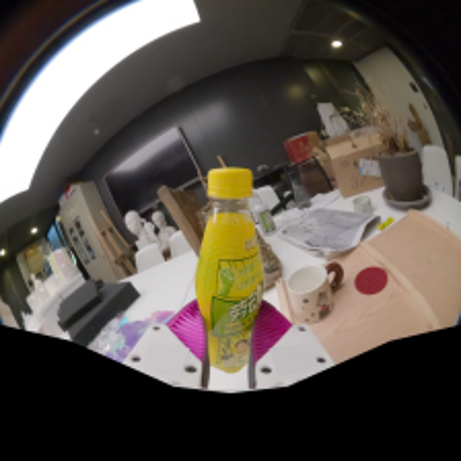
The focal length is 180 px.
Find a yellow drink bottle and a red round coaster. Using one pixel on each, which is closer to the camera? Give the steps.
Yellow drink bottle: pixel (229, 276), depth ~ 10.1 cm
Red round coaster: pixel (371, 280), depth ~ 30.2 cm
Compare the depths: 10.1 < 30.2
Closer: yellow drink bottle
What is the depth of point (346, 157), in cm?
68.6
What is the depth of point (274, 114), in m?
2.122
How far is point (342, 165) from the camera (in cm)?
71.7
